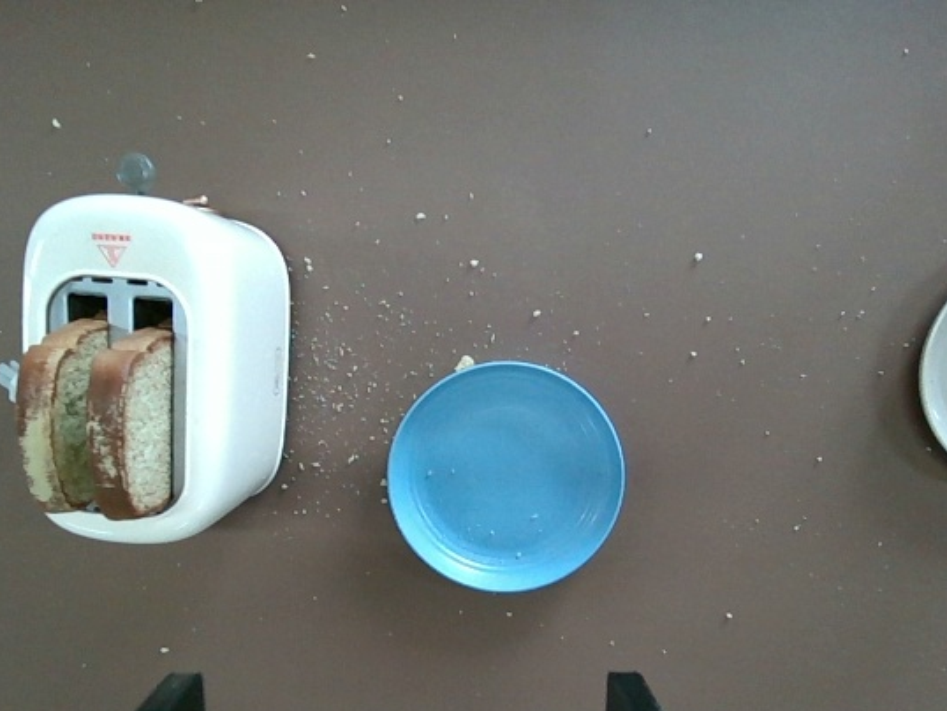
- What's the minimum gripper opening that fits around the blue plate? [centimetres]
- 19.7 cm
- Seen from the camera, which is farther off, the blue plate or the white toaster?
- the blue plate
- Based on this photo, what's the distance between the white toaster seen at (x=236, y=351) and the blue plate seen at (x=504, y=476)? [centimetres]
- 24.9 cm
